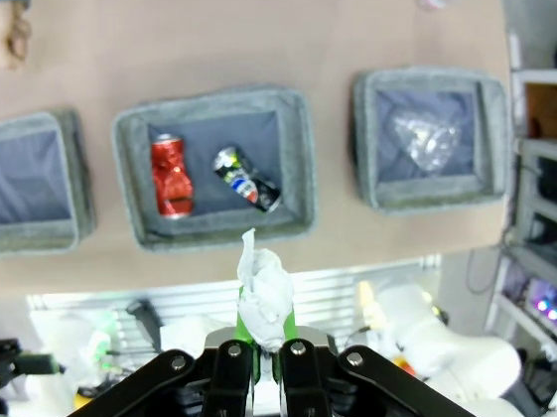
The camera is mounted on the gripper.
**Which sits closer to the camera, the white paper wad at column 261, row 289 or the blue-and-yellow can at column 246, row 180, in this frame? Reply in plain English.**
Of the white paper wad at column 261, row 289 and the blue-and-yellow can at column 246, row 180, the camera is closer to the white paper wad.

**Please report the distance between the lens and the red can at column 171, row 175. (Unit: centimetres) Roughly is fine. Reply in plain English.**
The depth of the red can at column 171, row 175 is 55 cm.

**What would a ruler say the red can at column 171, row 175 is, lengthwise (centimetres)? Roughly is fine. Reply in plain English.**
Measured along its longest side, the red can at column 171, row 175 is about 13 cm.

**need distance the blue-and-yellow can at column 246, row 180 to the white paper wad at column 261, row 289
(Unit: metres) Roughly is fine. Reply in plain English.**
Measured point to point, the blue-and-yellow can at column 246, row 180 and the white paper wad at column 261, row 289 are 0.44 m apart.

